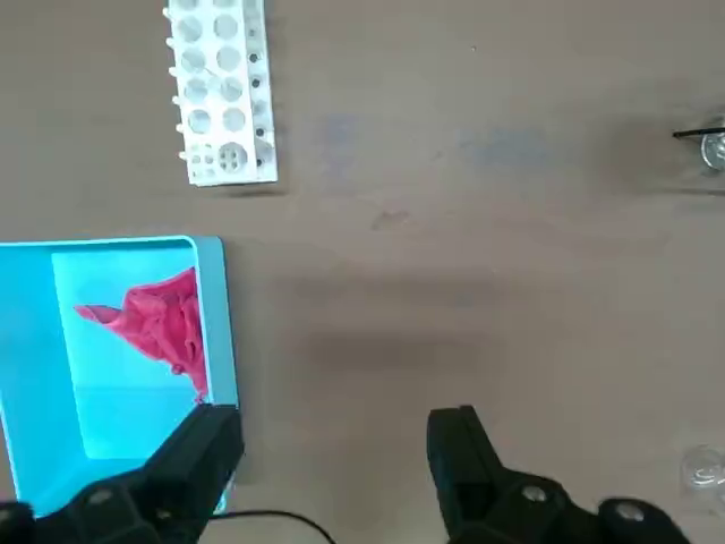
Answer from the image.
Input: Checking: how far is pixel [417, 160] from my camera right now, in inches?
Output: 20.6in
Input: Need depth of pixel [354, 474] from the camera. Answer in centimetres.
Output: 60.1cm
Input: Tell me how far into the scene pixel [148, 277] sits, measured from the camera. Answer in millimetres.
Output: 557mm
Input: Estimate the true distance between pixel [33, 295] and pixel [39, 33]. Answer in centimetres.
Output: 30.8cm
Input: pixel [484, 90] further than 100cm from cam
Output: nope
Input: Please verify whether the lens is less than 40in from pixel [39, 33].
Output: yep
